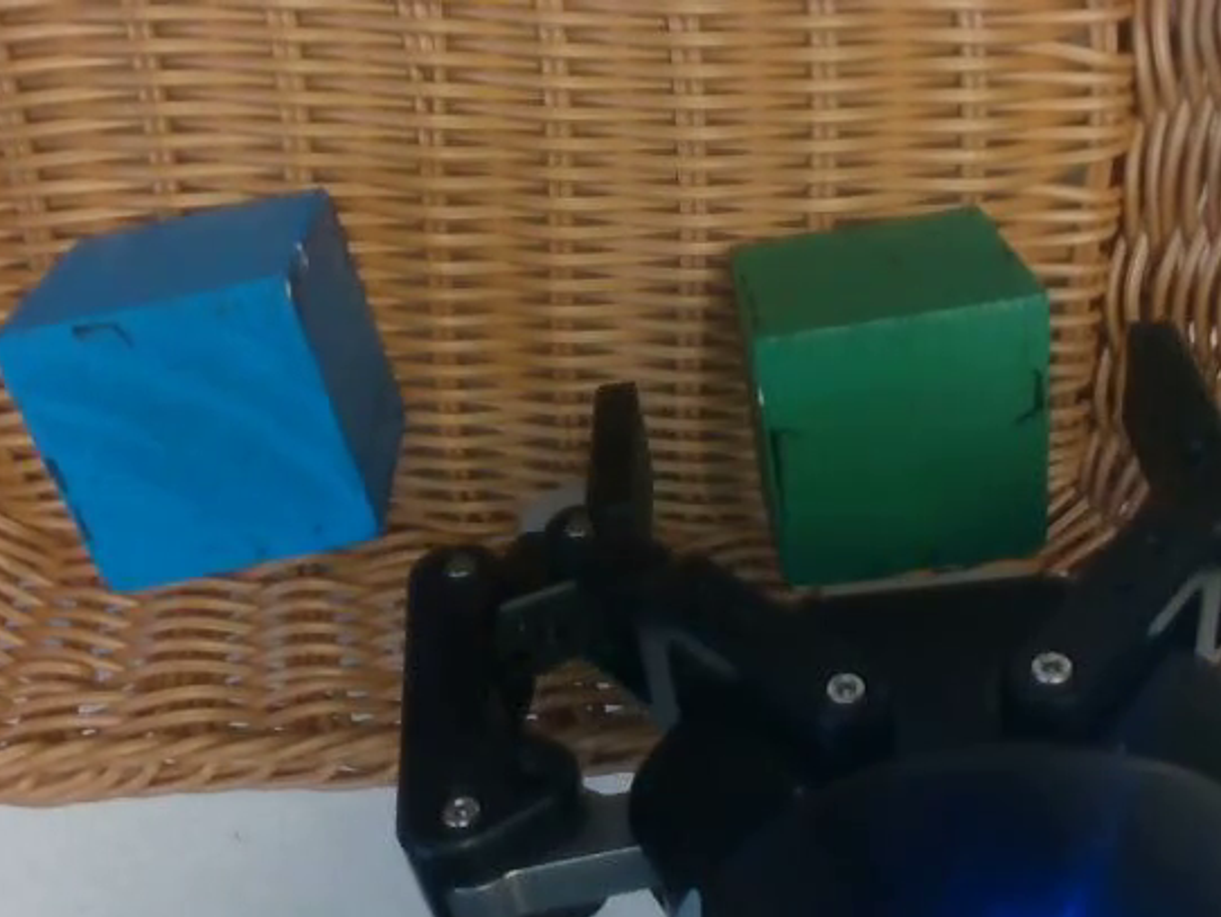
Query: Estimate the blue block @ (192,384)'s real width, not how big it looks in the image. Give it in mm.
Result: Something like 63 mm.
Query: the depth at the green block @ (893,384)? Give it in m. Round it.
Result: I'd say 0.24 m.
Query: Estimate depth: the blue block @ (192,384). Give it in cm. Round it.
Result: It's roughly 22 cm from the lens.
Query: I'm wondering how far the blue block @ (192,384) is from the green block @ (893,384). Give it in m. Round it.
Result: Approximately 0.12 m.
